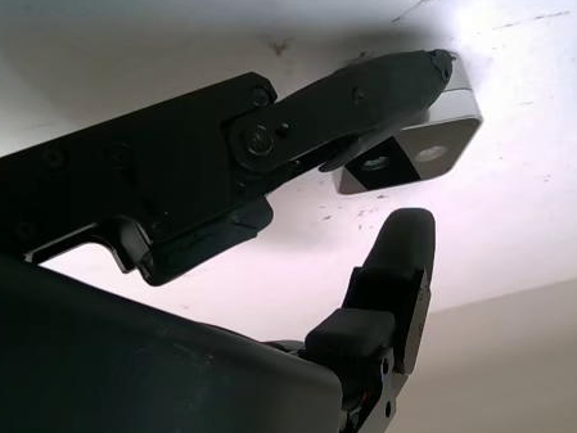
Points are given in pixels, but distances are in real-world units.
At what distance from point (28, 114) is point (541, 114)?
0.590 ft

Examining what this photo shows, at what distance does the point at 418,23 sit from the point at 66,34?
0.285 ft

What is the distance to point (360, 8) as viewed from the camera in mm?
127

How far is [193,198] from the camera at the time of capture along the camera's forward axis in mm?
85

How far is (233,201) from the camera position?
0.293ft

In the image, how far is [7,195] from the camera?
7.2 centimetres

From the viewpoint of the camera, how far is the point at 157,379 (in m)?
0.061

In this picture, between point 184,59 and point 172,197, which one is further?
point 184,59

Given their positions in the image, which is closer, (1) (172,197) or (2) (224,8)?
(1) (172,197)

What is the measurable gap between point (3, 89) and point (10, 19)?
23mm

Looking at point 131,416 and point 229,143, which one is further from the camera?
point 229,143

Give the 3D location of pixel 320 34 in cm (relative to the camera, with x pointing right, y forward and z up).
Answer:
(0.8, 13.2, 4.7)

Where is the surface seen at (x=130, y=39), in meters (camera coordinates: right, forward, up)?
(-0.037, 0.121, 0.041)

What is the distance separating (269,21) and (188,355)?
0.089m

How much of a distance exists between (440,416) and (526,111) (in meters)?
0.444

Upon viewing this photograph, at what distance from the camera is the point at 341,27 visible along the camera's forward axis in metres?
0.131

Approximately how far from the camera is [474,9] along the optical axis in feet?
0.442

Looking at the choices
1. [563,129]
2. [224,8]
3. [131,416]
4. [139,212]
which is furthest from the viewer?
[563,129]

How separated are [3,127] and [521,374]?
1.829ft

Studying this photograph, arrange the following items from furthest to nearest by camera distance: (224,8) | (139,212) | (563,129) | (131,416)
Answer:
1. (563,129)
2. (224,8)
3. (139,212)
4. (131,416)

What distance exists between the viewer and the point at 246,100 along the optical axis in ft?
0.304

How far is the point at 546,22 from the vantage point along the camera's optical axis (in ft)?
0.477

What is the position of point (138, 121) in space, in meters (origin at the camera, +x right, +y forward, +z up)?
(-0.024, 0.083, 0.015)
